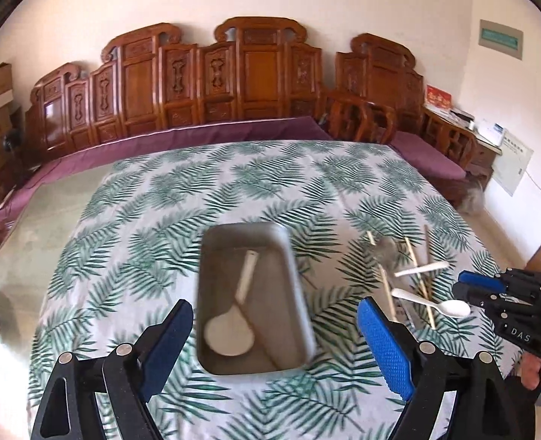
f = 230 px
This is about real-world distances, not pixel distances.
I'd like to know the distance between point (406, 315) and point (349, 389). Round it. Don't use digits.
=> Fourteen centimetres.
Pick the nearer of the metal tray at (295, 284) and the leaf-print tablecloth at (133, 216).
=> The metal tray.
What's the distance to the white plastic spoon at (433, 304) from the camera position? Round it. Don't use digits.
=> Twenty-eight centimetres.
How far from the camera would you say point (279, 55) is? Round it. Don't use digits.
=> One hundred eight centimetres.
